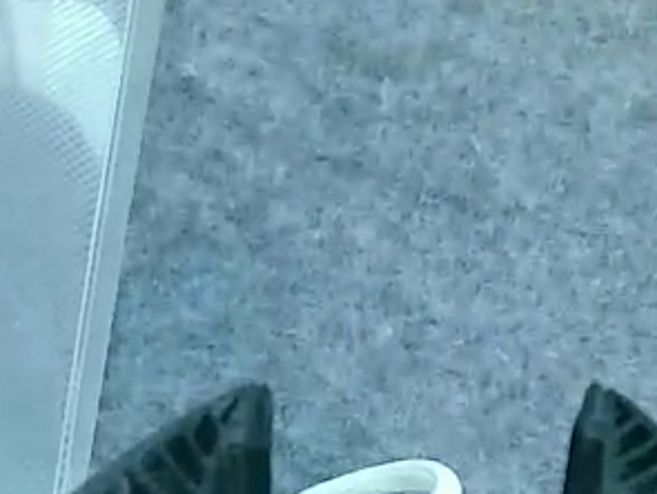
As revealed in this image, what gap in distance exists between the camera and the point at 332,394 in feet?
0.748

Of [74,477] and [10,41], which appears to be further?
[10,41]

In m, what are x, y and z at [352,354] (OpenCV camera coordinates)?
(0.006, 0.025, 0.231)

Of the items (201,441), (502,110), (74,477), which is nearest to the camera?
(201,441)

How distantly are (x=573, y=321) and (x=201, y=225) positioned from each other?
90 millimetres

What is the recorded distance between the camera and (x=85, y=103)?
0.247 metres

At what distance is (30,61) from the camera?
9.85 inches

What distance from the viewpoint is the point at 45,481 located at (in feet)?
0.725

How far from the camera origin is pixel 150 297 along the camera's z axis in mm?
234

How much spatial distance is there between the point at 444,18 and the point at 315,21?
34 millimetres

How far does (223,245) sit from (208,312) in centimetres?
1.6

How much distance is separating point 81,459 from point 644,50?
6.72 inches

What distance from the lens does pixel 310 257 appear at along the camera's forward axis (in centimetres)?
23.8

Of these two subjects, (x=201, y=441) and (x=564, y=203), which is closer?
(x=201, y=441)

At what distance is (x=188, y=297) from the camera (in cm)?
23.4

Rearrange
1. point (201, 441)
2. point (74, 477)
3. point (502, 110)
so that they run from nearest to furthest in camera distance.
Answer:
point (201, 441) → point (74, 477) → point (502, 110)

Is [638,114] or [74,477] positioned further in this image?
[638,114]

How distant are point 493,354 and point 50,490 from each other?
10.3 centimetres

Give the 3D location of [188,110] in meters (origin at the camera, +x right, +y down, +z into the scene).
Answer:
(-0.035, -0.034, 0.248)

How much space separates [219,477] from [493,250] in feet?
0.455

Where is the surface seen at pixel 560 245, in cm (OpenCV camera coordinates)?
(5.6, 0.0, 24.0)

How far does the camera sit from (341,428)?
0.741ft

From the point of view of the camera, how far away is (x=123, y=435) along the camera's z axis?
0.225 m
